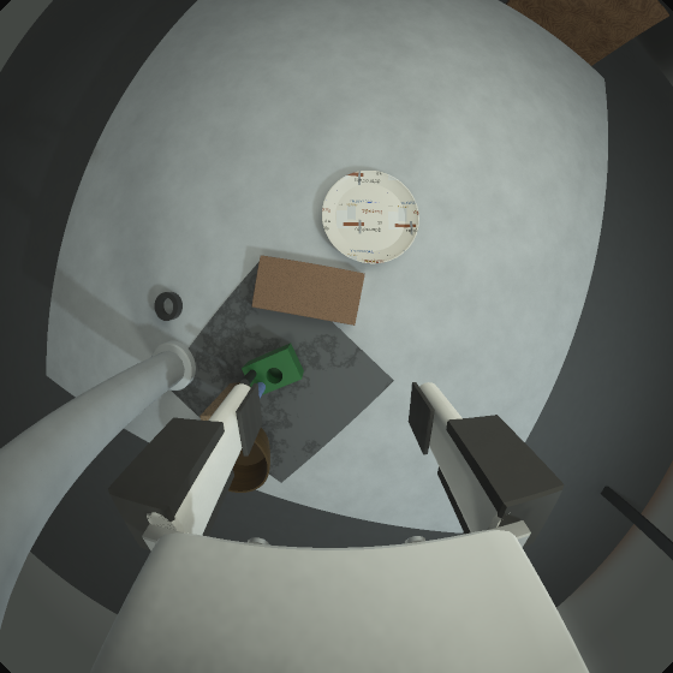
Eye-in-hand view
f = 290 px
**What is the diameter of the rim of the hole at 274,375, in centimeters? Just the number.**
3

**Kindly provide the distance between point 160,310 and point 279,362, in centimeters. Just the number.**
24

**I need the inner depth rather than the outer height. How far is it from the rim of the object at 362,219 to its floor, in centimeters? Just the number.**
1

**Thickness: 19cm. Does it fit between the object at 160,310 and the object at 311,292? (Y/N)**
N

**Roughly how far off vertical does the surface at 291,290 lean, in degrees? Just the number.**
90

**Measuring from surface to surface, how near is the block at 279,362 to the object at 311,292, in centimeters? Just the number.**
5

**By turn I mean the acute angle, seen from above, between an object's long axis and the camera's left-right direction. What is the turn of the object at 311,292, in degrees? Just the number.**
11

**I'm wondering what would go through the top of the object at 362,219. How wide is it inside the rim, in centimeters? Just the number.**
16

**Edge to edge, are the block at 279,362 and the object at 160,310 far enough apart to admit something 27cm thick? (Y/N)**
N

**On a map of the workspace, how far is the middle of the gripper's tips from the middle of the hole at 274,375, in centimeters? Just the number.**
12

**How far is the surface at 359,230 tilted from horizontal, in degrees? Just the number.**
0

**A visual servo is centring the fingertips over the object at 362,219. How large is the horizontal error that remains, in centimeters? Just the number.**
19

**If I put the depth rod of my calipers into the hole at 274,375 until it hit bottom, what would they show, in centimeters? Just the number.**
3

